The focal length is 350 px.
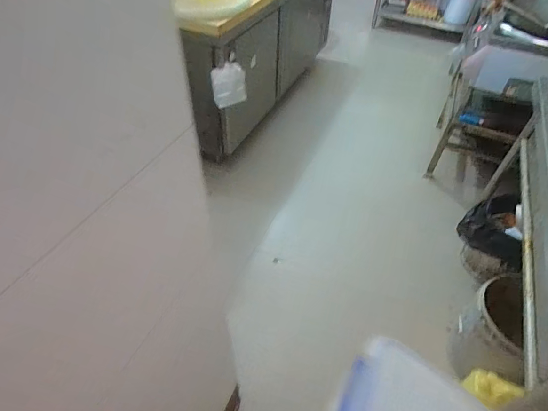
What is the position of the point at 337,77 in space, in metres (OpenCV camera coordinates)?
(0.435, -0.861, 2.340)

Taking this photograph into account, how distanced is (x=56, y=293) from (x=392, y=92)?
7.687 ft

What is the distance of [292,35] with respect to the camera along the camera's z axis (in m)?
2.02

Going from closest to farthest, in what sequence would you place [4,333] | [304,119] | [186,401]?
[4,333], [186,401], [304,119]

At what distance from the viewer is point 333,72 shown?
7.722 feet

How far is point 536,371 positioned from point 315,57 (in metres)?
2.18

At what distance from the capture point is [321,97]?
2.27m

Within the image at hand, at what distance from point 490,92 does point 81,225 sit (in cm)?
182.5

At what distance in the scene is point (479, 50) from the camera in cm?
153.0

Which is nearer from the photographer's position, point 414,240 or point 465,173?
point 414,240

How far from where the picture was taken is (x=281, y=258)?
1.62m

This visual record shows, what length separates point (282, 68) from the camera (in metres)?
2.05

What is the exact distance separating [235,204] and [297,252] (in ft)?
1.64

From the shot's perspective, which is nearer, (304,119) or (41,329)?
(41,329)

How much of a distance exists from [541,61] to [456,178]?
0.70 m

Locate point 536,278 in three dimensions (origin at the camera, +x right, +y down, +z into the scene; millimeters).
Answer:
(687, 190, 877)

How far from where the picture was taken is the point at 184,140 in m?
0.44

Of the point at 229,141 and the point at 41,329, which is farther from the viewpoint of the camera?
the point at 229,141

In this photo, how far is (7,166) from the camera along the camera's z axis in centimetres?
23.2

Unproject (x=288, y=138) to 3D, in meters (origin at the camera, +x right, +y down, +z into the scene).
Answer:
(0.094, -0.415, 2.149)

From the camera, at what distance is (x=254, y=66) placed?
1.68 meters

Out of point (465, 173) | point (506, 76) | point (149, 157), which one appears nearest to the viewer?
point (149, 157)

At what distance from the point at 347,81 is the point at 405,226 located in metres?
1.12
